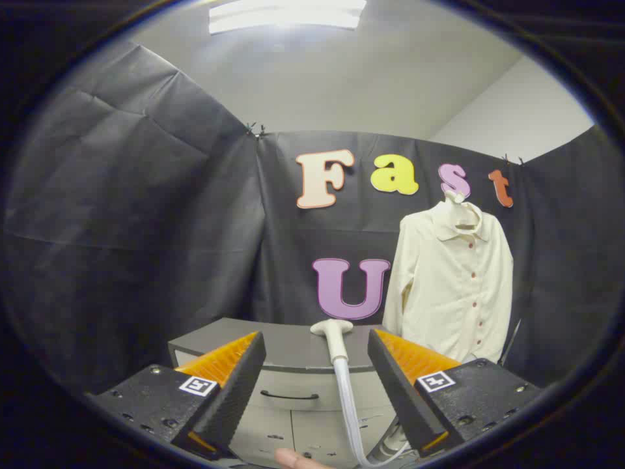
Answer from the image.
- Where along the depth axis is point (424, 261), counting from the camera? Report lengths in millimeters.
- ~489 millimeters
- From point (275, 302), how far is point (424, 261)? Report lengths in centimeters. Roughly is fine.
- ~60 centimeters
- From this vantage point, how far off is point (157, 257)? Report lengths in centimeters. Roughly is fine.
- ~48 centimeters
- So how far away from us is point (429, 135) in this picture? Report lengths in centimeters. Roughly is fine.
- ~222 centimeters
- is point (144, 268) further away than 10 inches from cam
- Yes
